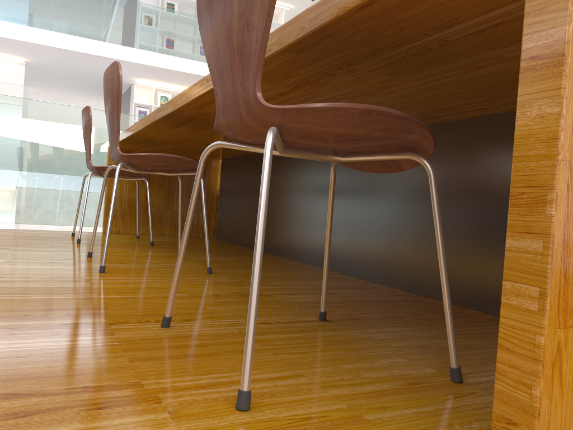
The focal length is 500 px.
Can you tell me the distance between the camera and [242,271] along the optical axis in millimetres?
1866

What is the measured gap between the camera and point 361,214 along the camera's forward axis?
193cm

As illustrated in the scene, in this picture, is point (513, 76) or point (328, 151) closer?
point (328, 151)

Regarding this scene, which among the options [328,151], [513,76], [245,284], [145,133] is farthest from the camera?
[145,133]

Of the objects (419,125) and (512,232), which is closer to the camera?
(512,232)

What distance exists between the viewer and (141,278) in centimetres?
154

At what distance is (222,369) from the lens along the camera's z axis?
29.5 inches

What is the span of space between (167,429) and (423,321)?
81cm

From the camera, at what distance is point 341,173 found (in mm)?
2076

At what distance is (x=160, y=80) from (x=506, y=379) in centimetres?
906

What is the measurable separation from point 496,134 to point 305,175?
1.09 m

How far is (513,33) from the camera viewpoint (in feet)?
2.62

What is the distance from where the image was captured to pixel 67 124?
3146 mm

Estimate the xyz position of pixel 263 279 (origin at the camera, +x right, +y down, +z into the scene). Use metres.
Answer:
(-0.08, 0.22, 1.71)

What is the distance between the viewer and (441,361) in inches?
34.6

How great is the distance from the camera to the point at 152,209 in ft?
11.1

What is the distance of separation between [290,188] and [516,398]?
2.05 metres

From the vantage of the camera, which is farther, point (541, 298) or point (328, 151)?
point (328, 151)

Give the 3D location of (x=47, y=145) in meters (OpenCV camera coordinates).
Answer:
(-1.49, -0.43, 3.09)

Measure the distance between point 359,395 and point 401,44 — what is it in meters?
0.60

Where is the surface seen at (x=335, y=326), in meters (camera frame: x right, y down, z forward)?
(0.11, 0.24, 1.09)

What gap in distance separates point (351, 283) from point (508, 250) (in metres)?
1.31

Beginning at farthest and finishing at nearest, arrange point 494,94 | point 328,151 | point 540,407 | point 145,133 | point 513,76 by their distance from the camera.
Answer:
point 145,133
point 494,94
point 513,76
point 328,151
point 540,407
